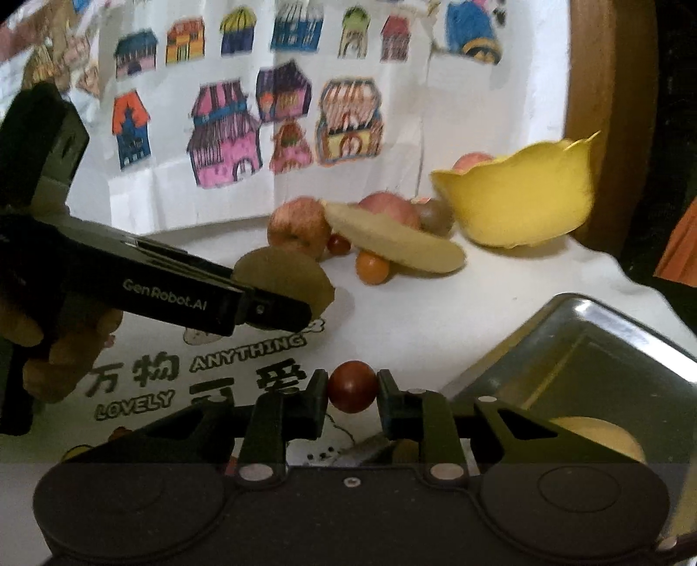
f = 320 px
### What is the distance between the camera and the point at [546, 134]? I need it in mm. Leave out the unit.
402

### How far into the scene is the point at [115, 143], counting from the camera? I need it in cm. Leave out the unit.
23.7

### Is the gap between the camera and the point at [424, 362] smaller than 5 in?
no

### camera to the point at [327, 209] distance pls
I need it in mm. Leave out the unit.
283

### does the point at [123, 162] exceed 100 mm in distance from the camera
yes

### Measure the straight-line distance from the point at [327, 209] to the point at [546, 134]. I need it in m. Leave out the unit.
0.397

